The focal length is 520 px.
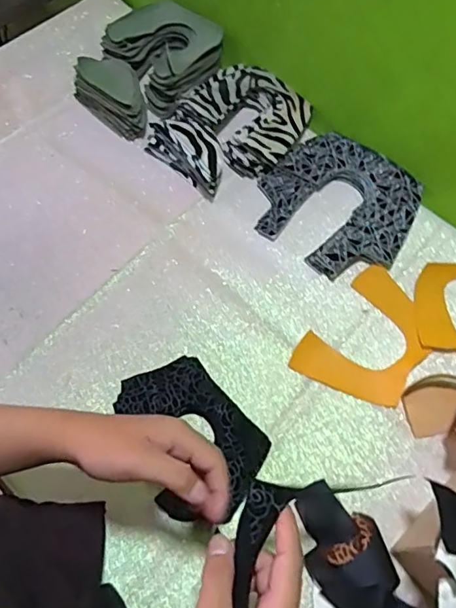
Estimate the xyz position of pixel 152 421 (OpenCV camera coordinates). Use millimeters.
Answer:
(-56, 81, 385)

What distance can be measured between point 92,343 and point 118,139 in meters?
0.322

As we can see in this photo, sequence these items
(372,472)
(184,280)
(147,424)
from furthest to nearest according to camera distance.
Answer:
1. (184,280)
2. (372,472)
3. (147,424)

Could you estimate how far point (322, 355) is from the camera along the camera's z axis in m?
0.613

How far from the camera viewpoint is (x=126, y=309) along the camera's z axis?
0.622m

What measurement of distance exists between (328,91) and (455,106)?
17.4 cm

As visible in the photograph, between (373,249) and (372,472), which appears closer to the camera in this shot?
(372,472)

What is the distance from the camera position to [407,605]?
51.3cm

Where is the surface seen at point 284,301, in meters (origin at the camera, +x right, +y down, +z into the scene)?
(0.067, -0.010, 0.640)

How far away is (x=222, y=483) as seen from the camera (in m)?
0.386

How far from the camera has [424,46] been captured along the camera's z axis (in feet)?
1.832

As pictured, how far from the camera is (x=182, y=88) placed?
0.723 metres

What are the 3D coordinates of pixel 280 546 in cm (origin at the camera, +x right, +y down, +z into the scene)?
(3.1, 14.6, 34.0)

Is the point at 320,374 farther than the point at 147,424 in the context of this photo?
Yes

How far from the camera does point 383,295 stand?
0.655 m

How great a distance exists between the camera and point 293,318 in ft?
2.071

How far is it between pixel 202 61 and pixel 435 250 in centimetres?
41.9

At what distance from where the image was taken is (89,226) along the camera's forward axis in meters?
0.658

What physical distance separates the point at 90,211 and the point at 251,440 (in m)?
0.354

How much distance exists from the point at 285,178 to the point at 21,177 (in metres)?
0.360

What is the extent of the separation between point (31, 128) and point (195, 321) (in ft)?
1.270

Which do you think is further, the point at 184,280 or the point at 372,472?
the point at 184,280

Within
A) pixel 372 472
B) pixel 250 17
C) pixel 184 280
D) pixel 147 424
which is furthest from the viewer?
pixel 250 17
